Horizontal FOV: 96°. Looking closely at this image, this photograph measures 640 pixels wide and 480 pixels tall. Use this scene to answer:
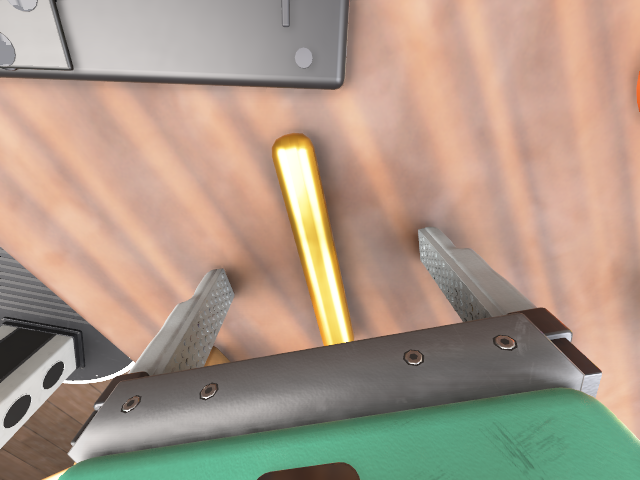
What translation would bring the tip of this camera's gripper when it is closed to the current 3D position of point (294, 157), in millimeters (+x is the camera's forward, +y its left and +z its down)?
(-40, 12, -49)

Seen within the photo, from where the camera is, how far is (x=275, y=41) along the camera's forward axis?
0.113m

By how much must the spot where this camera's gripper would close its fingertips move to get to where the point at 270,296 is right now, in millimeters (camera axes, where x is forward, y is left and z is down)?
(9, 31, 21)

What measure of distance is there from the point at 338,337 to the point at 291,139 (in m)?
0.111

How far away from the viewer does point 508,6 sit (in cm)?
11.7

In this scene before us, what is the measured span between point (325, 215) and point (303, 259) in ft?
0.085

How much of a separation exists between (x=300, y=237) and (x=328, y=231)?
0.014 metres

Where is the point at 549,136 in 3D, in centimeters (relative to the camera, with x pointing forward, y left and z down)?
(13.7, -11.0, -5.0)

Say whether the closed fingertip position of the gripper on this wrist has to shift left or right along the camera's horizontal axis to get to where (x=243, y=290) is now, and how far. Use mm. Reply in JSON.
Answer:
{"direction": "left", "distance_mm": 47}

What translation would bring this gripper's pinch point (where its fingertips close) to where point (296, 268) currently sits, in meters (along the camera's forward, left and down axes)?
(0.001, 0.015, 0.003)

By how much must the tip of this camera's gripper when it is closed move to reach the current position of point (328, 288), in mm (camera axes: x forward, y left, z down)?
(-12, -4, 12)

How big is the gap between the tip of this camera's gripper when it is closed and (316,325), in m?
0.045

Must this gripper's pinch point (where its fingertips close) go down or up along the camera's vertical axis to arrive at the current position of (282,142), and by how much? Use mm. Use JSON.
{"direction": "up", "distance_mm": 56}

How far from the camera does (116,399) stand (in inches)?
2.95

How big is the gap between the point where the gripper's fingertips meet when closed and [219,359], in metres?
0.093

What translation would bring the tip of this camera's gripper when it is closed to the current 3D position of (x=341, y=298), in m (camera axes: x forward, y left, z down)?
(-0.006, -0.011, 0.019)

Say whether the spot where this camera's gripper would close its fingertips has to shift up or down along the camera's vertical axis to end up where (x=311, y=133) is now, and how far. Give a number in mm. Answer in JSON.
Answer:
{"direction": "up", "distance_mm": 64}

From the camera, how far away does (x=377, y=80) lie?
0.416ft

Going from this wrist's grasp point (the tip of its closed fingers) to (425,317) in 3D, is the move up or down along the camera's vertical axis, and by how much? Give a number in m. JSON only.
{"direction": "down", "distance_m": 0.035}

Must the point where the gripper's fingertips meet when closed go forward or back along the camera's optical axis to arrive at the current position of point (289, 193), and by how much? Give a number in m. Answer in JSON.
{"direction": "back", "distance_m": 0.032}
